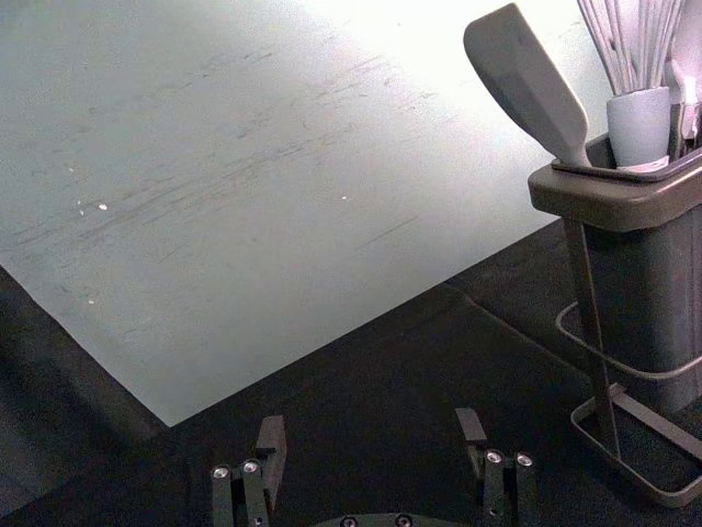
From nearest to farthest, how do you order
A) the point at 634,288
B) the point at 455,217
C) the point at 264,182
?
the point at 634,288 < the point at 264,182 < the point at 455,217

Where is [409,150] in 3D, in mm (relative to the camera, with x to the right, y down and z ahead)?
(94, -174, 712)

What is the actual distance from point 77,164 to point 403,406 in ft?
1.694

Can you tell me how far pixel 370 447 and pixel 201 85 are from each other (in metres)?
0.505

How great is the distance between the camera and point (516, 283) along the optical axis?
17.41 inches

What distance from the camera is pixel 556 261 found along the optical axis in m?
0.441

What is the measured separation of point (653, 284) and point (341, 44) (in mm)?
560

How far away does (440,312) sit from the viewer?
17.83 inches

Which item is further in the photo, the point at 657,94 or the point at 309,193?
the point at 309,193

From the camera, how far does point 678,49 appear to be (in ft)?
0.597

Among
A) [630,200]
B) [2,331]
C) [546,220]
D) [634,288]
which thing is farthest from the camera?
[546,220]

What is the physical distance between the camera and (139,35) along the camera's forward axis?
54.6 cm

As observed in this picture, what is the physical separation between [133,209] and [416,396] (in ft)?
1.538

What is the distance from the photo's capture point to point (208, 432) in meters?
0.434

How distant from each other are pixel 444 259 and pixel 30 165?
2.128 feet

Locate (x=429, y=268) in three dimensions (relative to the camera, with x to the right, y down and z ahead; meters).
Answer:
(0.141, 0.021, 0.797)

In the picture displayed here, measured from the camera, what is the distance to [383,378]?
0.407m

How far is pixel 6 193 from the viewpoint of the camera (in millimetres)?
550

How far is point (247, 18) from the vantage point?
57.9 cm

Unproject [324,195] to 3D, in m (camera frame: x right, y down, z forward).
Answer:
(-0.046, -0.097, 0.688)

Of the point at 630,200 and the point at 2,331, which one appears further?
the point at 2,331

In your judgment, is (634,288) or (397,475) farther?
(397,475)

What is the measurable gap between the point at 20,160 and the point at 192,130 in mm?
214
